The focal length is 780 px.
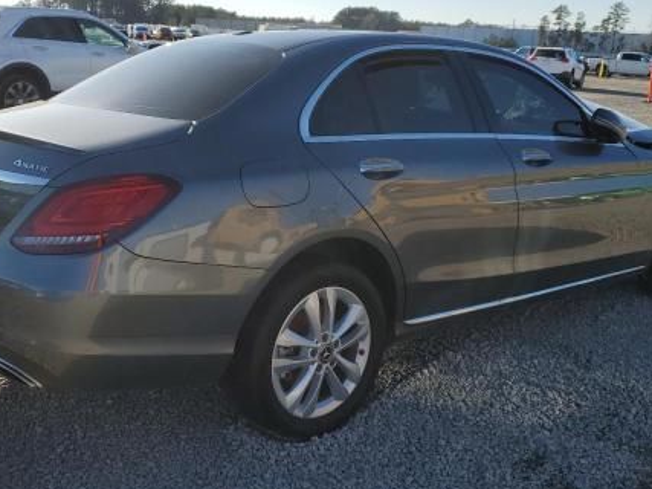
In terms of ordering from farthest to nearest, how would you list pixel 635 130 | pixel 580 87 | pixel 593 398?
pixel 580 87, pixel 635 130, pixel 593 398

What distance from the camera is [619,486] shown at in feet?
10.1

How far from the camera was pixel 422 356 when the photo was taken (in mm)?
4087

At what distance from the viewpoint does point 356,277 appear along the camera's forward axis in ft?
10.4

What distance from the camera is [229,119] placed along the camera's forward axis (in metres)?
2.89

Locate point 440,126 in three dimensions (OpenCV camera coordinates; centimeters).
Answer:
(53, -55, 362)

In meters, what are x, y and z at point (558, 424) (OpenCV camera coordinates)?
(1.03, 0.79, 3.51)

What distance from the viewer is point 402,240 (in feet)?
10.9

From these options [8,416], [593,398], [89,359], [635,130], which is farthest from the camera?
[635,130]

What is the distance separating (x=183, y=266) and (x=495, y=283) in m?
1.81

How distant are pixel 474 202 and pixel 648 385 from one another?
1331 mm

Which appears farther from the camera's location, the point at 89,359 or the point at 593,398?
the point at 593,398

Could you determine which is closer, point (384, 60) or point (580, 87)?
point (384, 60)

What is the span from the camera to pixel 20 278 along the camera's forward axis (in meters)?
2.54

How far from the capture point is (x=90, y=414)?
129 inches

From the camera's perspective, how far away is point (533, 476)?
3.09m

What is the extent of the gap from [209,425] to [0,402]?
91 centimetres

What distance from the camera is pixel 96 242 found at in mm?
2507

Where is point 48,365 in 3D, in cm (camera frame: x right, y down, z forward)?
(-94, 41, 259)

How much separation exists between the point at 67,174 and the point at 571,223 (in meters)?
2.75

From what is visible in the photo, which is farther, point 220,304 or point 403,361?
point 403,361

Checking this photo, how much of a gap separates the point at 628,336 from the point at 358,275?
2176 millimetres

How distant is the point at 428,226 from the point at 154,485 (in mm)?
1547
